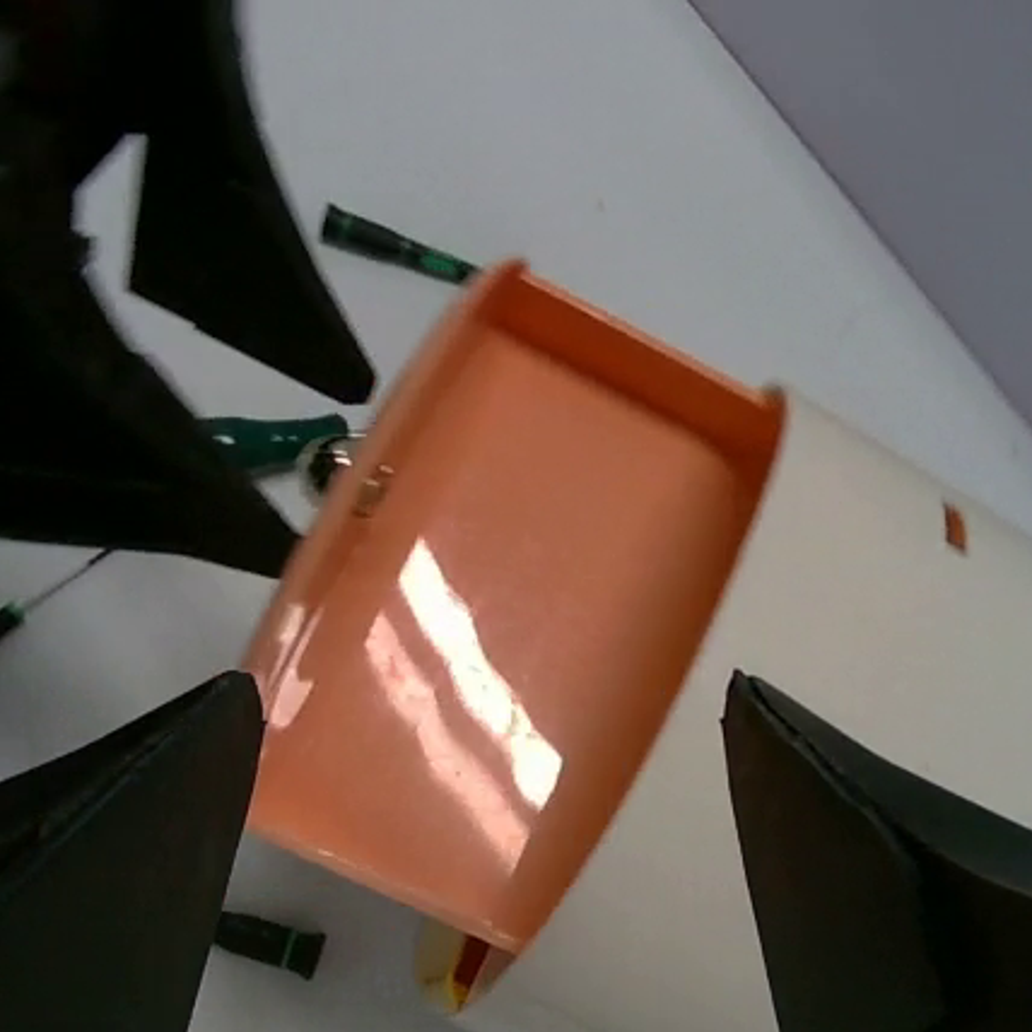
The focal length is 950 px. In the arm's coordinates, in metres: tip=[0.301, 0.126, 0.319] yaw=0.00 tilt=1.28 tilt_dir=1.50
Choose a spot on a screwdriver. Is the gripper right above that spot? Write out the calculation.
Screwdriver: pixel (266, 447)
Where the gripper would land: (408, 815)
Error right in the picture ≈ -0.063 m
Error up in the picture ≈ 0.198 m
Picture right, in the arm's axes = (cos(yaw), sin(yaw)) = (cos(0.00), sin(0.00)) = (1.000, 0.000)
Picture up, in the arm's axes = (-sin(yaw), cos(yaw)) = (0.000, 1.000)
Move = error right · picture right + error up · picture up = -0.063 · (1.000, 0.000) + 0.198 · (0.000, 1.000) = (-0.063, 0.198) m
Target = tip + move = (0.301, 0.126) + (-0.063, 0.198) = (0.238, 0.324) m
Length of the move = √((-0.063)² + 0.198²) = 0.208 m
Lined up (within 0.02 m)? 0.208 ≥ 0.02, so no
